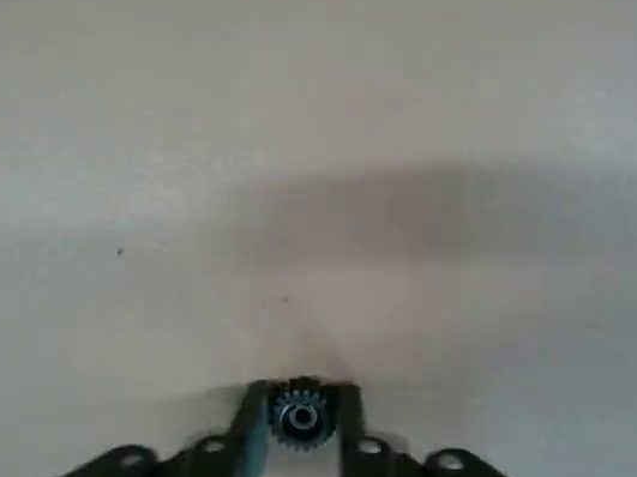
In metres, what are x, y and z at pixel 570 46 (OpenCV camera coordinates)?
(0.078, -0.060, 0.144)

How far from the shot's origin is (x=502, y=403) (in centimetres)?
15.3

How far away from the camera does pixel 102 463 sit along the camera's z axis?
101mm

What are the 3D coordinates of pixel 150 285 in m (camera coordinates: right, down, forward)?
(-0.056, 0.016, 0.155)

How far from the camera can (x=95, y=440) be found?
6.30 inches

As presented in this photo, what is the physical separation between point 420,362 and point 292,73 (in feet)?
0.336

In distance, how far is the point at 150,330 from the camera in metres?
0.156

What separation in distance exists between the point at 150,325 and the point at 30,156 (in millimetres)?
67

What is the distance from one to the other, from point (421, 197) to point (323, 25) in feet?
0.202

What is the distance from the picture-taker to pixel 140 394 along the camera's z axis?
158 mm

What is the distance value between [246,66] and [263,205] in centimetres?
4.4

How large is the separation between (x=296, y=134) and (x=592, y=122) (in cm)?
9.3

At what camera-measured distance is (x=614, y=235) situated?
0.147 metres

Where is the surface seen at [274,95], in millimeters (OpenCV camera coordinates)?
(-14, -45, 149)

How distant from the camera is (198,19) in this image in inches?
5.83

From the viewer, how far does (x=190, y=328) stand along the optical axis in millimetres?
156

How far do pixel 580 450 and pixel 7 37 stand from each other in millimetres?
232

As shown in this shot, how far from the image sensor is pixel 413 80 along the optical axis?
0.481ft
